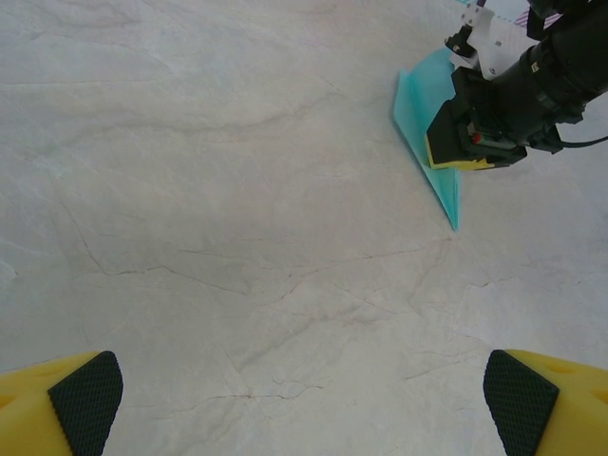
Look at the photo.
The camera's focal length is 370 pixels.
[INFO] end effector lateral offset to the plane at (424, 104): 135 mm to the right
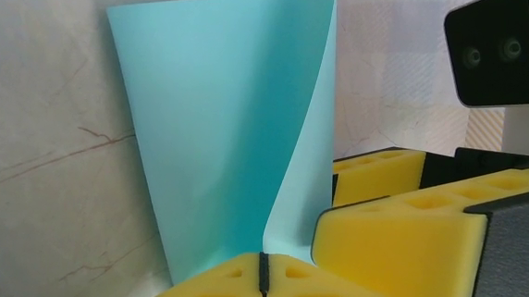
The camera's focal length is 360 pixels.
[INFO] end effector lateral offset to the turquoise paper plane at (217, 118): 12 mm to the left
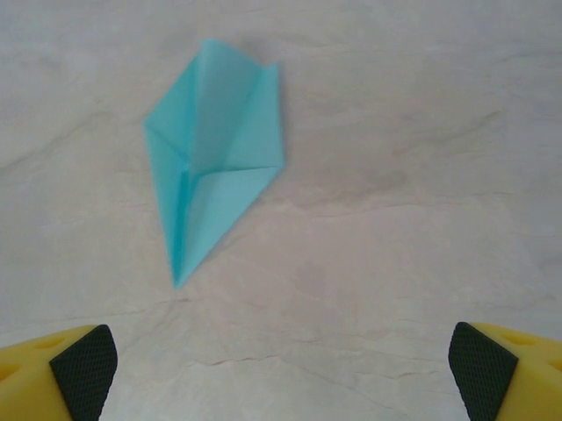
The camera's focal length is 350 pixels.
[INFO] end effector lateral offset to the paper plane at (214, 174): 53 mm to the left
